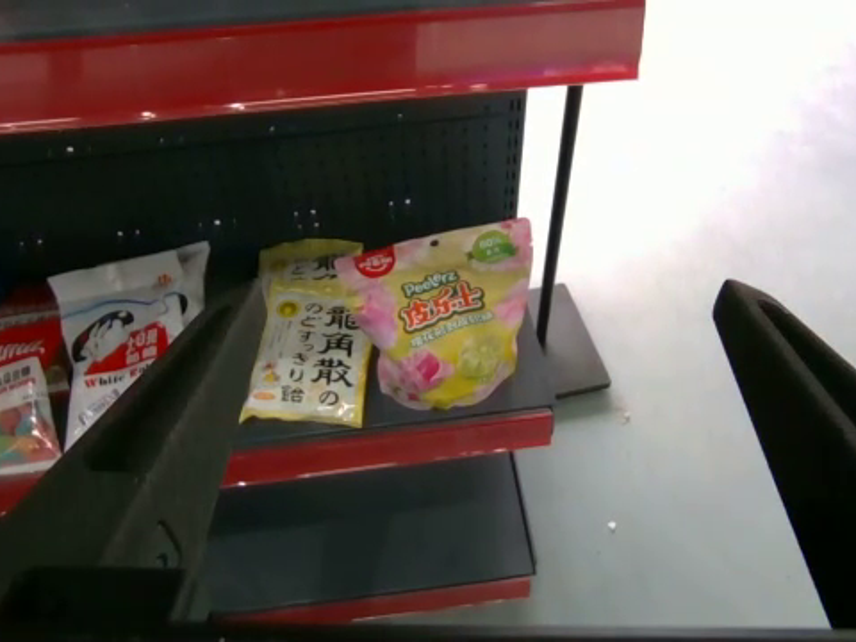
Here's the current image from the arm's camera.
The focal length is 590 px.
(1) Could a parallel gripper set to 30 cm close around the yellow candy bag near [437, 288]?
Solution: yep
